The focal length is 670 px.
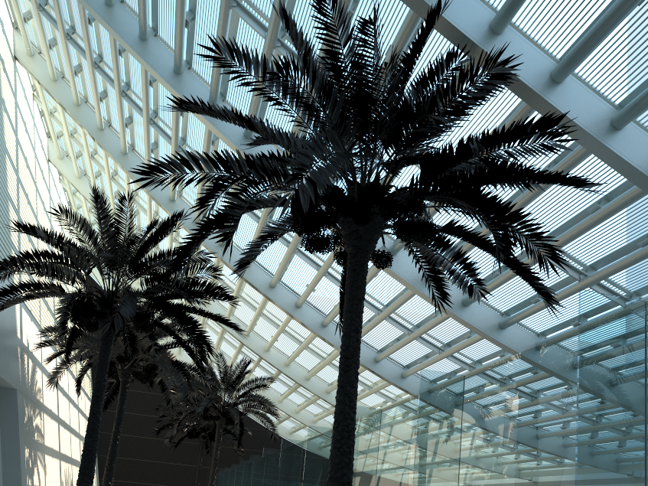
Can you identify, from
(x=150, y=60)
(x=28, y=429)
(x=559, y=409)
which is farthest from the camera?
(x=28, y=429)

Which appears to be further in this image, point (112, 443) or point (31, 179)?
point (31, 179)

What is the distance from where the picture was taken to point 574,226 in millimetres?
10736

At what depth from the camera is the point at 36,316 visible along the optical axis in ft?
63.5

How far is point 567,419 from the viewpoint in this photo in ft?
16.8

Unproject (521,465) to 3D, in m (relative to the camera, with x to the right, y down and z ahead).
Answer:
(1.74, 1.92, 5.60)

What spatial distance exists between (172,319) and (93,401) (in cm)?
211

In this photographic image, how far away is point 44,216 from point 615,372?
2229cm

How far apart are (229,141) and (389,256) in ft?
22.2

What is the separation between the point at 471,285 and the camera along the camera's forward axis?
9.72 metres

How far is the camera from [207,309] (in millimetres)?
25370

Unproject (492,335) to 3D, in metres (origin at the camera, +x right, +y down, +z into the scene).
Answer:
(3.61, 1.97, 14.22)

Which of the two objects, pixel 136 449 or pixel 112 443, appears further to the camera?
pixel 136 449

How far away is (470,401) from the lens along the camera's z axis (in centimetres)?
688

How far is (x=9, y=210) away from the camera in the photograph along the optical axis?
17056 millimetres

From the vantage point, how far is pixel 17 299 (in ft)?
42.8

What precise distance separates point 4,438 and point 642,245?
13.7m

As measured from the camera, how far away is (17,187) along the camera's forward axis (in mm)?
18586

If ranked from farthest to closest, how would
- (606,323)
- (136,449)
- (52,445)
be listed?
(136,449)
(52,445)
(606,323)

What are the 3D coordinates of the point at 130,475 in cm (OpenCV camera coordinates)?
(-1039, 1228, 3398)

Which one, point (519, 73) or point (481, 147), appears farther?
point (519, 73)

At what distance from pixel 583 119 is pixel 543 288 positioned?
7.03 ft

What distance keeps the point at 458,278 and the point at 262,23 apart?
17.9ft
